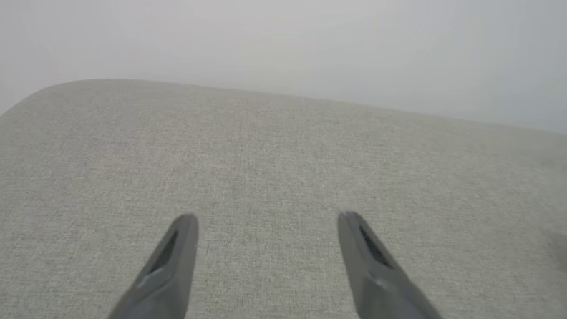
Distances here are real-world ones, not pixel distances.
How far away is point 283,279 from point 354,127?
208mm

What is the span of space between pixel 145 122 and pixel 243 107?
106 millimetres

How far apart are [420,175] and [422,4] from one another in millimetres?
338

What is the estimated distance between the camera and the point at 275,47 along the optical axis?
0.561 m

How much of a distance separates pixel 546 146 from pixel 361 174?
241 mm

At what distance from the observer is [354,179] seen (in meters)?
0.299

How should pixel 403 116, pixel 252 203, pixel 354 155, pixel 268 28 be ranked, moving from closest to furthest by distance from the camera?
pixel 252 203 → pixel 354 155 → pixel 403 116 → pixel 268 28

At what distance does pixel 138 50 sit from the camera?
554 mm

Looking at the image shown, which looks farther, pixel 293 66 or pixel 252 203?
pixel 293 66

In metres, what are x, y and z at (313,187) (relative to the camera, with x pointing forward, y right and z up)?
(0.286, 0.023, -0.023)

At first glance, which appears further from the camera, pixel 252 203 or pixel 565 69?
pixel 565 69

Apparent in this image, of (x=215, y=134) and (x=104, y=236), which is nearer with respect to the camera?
(x=104, y=236)

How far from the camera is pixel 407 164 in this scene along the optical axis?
0.326 m

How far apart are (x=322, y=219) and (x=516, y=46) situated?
0.518m

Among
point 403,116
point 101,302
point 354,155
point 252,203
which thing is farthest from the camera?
point 403,116

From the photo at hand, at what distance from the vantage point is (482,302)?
0.218 m

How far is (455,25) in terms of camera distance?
1.809 feet

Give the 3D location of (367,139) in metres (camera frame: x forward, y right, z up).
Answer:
(0.357, 0.082, 0.020)

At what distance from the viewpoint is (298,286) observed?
211mm

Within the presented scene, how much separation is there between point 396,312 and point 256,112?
33.0cm

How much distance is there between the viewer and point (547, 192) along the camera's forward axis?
0.316 metres

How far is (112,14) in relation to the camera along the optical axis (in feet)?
1.714

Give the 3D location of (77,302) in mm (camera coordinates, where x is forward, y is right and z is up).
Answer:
(188, -117, -81)
